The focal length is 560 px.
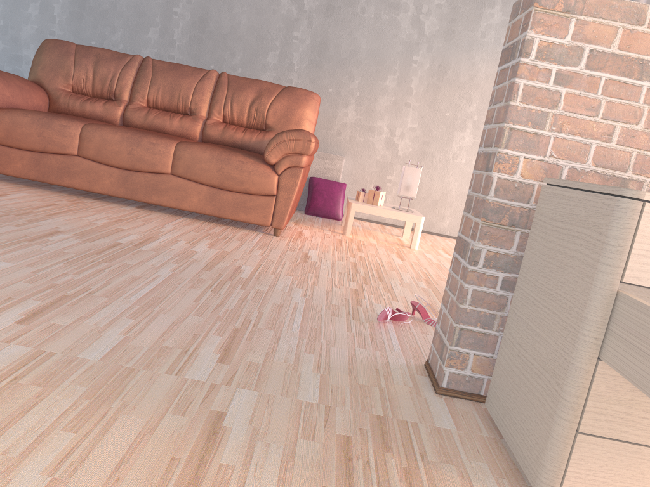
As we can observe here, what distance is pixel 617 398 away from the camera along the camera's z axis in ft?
3.34

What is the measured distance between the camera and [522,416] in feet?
3.95

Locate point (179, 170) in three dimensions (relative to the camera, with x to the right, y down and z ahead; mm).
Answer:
(-858, -432, 3317)

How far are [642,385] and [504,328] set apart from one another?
0.60m

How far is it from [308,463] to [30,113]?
3059 mm

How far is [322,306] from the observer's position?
2.11 meters

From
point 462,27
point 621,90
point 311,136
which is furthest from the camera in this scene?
point 462,27

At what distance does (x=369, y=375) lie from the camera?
1540mm

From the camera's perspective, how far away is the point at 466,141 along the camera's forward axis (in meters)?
4.97

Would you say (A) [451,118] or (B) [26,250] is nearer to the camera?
(B) [26,250]

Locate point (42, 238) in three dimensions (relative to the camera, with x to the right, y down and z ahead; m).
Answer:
(-1.14, -0.02, 2.28)

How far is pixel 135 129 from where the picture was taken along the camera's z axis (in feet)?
11.3

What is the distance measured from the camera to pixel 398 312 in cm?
209

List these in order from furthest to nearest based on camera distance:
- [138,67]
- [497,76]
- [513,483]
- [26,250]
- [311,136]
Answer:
[138,67]
[311,136]
[26,250]
[497,76]
[513,483]

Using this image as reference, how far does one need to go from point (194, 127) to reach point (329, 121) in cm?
147

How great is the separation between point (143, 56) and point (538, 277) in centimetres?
452

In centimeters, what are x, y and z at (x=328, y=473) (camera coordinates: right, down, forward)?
(1, 42, 103)

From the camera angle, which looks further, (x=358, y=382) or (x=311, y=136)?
(x=311, y=136)

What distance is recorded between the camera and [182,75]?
3.97 meters

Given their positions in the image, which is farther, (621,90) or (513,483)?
(621,90)

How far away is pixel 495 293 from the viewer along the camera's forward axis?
1456 millimetres

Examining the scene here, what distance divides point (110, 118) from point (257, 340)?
2.82 metres

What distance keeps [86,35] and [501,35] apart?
141 inches
